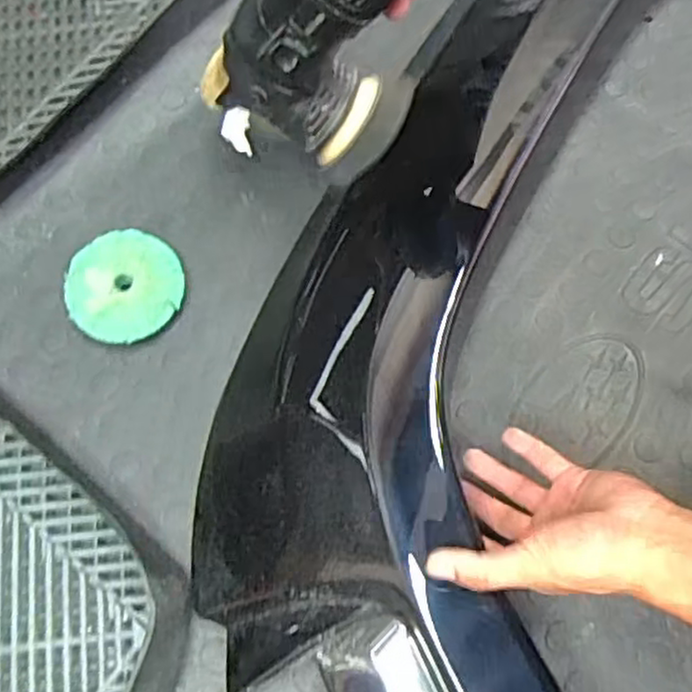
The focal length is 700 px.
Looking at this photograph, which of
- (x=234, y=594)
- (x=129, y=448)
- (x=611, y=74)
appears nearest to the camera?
(x=234, y=594)

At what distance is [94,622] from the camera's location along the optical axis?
20.89 inches

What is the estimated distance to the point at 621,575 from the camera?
0.384 metres

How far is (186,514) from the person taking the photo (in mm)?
542

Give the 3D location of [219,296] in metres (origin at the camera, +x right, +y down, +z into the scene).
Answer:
(-0.108, -0.042, 0.600)

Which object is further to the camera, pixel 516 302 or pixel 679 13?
pixel 679 13

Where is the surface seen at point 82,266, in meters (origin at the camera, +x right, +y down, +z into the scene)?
(-0.221, -0.067, 0.588)

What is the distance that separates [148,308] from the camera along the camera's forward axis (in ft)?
1.896

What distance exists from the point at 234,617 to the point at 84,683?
128 millimetres

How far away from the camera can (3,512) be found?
55.5cm

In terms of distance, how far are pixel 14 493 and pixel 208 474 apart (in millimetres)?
160

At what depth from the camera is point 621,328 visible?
0.585m

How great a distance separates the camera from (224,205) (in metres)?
0.621

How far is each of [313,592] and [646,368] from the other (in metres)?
0.321

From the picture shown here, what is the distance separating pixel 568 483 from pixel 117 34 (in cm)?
58.3

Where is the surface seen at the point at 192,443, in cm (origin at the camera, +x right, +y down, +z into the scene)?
(-12.2, 7.8, 56.0)

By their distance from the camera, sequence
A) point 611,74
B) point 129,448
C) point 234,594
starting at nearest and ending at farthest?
point 234,594 < point 129,448 < point 611,74

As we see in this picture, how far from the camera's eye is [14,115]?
2.189 feet

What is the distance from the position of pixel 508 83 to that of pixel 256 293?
0.265 metres

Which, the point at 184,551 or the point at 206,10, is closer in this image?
the point at 184,551

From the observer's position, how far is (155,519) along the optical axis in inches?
21.15

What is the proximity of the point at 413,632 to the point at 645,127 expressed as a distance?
492 mm

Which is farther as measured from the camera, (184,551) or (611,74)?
(611,74)
